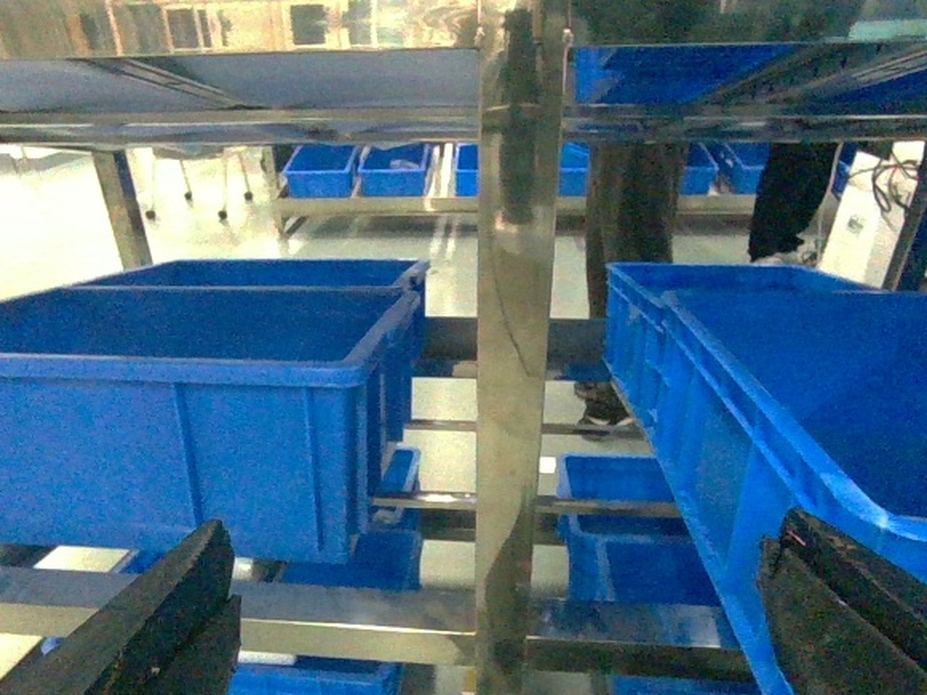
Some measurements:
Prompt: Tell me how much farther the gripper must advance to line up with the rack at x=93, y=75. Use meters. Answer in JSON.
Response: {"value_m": 0.355}

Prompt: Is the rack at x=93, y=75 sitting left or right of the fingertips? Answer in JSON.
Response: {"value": "left"}

